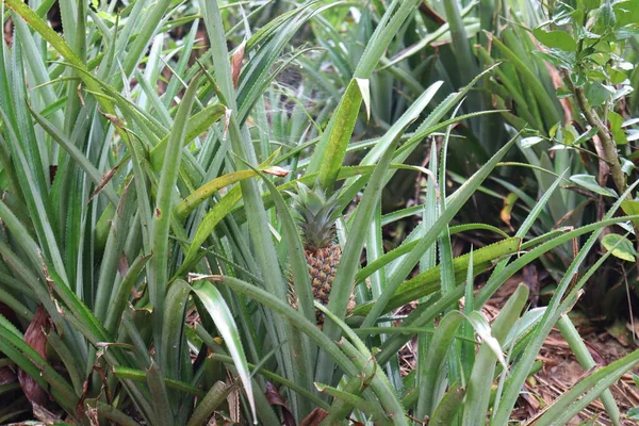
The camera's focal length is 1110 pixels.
Do you think the plant stem located at (604,140) or the pineapple crown located at (315,215) is closer to the camera? -> pineapple crown
From where the camera sits, does the surface at (526,95) lie nearer than the pineapple located at (318,239)? (Y/N) -> N
What's the distance from my viewpoint to the dry brown leaf located at (238,63), in m? Just the number. -> 1.83
the depth at the withered leaf located at (41,348), in m? Just the number. -> 1.93
Is the surface at (244,101) more remote from the camera than the surface at (617,296)? (Y/N) -> N
From this vantage point, how far off is the surface at (80,268), in m? Just the number. -> 1.93
